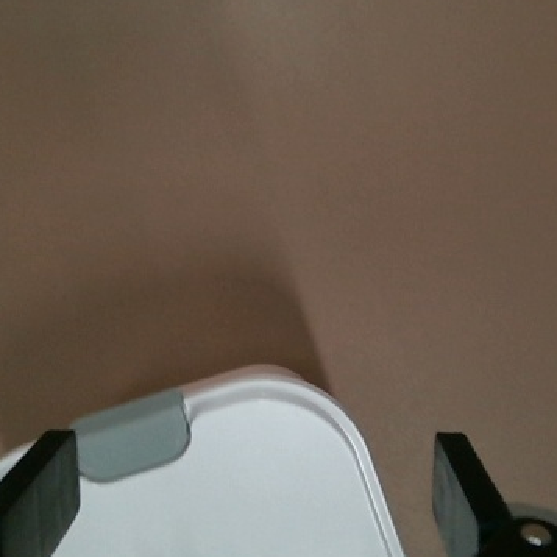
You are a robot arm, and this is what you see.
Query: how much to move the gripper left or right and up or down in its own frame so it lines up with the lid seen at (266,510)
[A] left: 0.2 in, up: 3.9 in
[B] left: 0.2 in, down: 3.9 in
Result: B
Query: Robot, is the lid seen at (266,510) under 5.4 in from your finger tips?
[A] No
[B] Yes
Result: A
